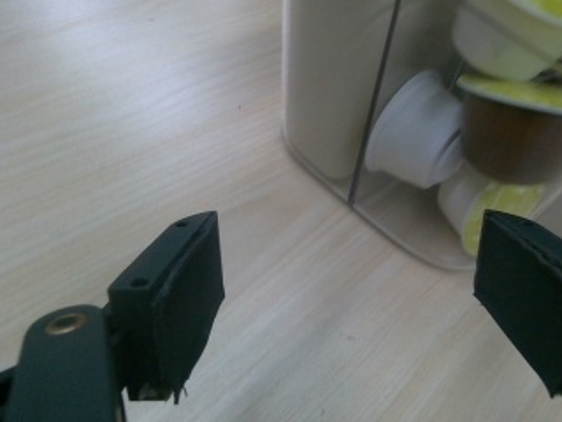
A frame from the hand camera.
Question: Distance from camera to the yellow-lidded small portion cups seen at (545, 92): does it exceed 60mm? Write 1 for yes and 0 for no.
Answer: 1

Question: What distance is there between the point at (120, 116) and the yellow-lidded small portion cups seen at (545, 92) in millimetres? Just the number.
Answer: 231

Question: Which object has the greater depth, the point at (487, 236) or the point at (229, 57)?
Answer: point at (229, 57)

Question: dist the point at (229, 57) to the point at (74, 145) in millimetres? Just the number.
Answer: 132

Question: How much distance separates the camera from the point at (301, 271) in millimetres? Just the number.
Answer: 185

